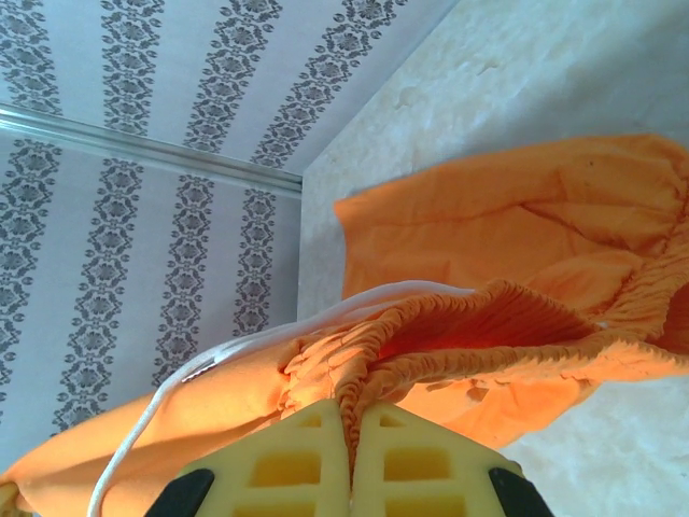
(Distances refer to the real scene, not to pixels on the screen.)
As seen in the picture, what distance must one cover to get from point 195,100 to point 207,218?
0.24 metres

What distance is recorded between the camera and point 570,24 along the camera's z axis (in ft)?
1.12

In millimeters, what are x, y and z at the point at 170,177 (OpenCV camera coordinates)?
(-345, -170, 836)

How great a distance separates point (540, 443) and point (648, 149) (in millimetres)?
218

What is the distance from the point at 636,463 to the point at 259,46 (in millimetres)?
617

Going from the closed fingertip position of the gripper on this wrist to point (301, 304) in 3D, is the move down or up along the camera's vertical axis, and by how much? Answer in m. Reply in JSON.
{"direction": "down", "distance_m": 0.042}

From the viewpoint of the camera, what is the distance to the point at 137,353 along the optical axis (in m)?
0.73

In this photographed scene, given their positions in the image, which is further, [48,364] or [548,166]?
[48,364]

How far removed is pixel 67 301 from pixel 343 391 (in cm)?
77.0

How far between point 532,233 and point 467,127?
6.38 inches

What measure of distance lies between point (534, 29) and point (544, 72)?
1.89 inches

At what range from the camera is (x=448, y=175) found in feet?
1.38

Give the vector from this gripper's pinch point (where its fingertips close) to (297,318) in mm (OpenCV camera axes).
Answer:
(-89, 68, 705)

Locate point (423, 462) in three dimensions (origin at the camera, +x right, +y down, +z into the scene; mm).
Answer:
(13, 34, 71)

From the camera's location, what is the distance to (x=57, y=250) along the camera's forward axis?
2.340 ft

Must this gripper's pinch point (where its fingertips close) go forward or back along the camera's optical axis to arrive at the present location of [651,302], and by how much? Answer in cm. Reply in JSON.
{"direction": "forward", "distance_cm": 12.7}

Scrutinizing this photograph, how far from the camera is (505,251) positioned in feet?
1.15

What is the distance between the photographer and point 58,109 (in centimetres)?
71.7

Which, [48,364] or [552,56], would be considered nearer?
[552,56]

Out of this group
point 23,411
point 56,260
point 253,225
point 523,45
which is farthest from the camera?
point 253,225

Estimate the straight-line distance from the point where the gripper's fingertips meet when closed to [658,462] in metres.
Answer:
0.25

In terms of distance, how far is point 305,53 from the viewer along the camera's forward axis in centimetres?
60.2

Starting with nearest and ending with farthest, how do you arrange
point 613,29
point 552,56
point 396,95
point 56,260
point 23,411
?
point 613,29 → point 552,56 → point 396,95 → point 23,411 → point 56,260

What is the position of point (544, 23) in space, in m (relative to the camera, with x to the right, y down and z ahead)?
(0.175, -0.210, 0.367)

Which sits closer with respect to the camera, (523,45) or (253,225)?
(523,45)

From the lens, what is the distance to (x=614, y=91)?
301 mm

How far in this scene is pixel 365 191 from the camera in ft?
1.97
